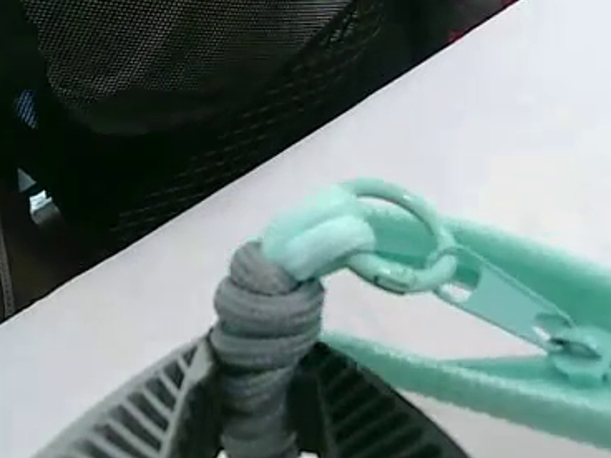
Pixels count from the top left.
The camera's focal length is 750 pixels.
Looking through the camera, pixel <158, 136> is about 72.2 cm away.
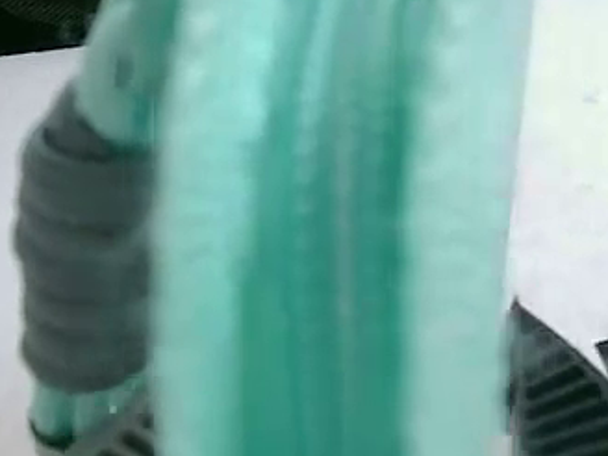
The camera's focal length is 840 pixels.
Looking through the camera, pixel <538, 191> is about 37.3 cm away.
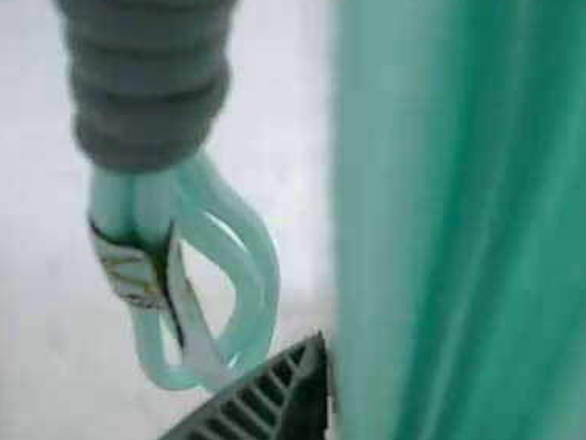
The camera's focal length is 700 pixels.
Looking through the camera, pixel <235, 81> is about 35.6 cm away.
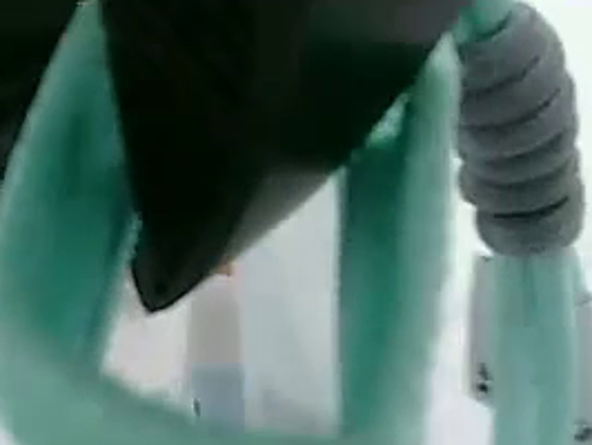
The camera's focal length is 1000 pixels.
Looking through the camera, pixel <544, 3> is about 47.0 cm away.
